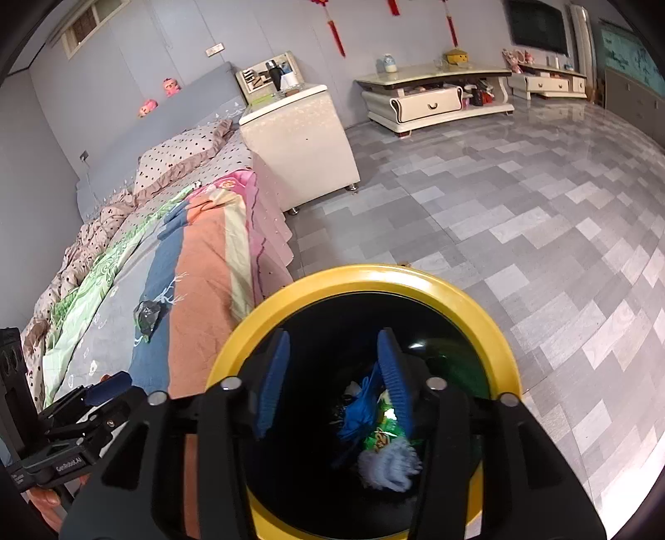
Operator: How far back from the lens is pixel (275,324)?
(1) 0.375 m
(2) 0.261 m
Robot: (2)
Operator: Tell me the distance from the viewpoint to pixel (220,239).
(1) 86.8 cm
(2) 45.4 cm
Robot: (2)
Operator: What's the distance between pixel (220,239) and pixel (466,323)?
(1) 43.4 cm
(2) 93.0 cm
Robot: (1)
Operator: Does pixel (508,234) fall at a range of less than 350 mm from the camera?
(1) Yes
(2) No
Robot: (2)
